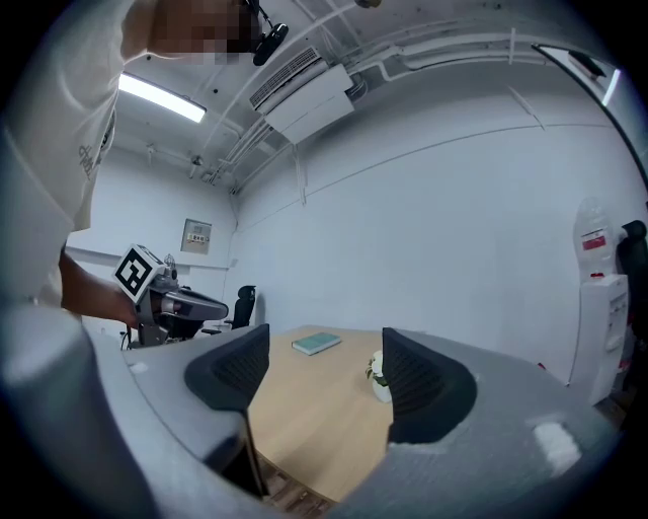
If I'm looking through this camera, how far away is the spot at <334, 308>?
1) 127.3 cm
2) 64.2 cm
1
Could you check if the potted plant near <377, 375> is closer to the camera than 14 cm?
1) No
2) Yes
1
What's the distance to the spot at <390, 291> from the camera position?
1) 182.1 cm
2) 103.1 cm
2
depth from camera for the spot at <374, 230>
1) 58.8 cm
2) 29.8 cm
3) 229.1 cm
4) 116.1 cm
4
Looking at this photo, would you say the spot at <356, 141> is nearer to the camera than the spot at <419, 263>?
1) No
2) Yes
1
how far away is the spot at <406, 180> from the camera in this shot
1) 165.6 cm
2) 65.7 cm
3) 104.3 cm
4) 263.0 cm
3
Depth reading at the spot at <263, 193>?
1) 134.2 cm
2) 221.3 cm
2
